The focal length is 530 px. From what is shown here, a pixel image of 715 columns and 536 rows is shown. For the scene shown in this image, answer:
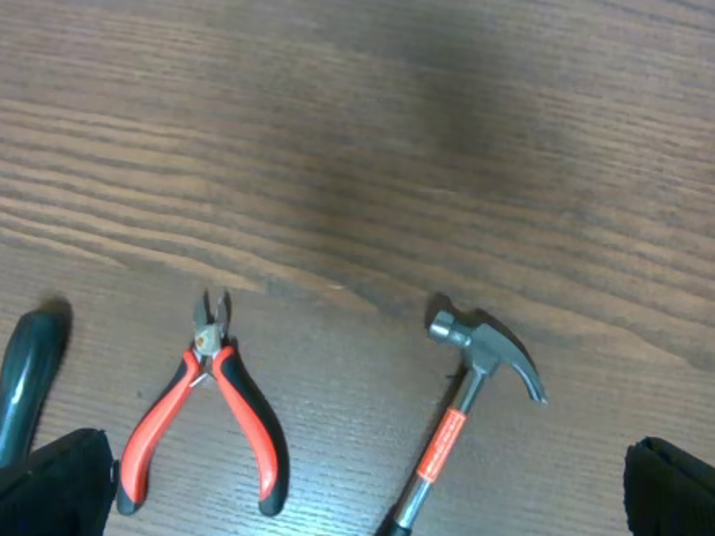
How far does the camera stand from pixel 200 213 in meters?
0.282

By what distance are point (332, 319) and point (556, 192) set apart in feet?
0.450

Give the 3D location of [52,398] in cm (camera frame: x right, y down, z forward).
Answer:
(-15.3, 6.6, 26.7)

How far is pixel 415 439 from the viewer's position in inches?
10.24

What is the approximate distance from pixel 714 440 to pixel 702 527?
0.231m

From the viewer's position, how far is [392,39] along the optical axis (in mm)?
297

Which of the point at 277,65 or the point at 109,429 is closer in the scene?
the point at 109,429

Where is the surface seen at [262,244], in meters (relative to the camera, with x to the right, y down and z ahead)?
(-0.050, -0.012, 0.278)

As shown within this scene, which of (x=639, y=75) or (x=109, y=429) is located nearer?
(x=109, y=429)

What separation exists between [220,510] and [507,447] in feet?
0.475

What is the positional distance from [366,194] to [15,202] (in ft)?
0.614

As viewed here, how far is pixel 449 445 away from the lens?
0.249m

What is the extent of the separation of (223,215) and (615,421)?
227 millimetres

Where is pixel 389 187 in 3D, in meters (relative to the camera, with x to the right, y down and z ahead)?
(0.017, -0.043, 0.282)

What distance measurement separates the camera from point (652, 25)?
0.296 metres

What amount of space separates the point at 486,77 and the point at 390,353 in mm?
161

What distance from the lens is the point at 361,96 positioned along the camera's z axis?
0.291m

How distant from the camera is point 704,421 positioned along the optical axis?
0.258 meters

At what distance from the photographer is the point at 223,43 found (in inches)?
11.75

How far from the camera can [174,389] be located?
0.258 meters

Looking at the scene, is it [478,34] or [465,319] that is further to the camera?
[478,34]
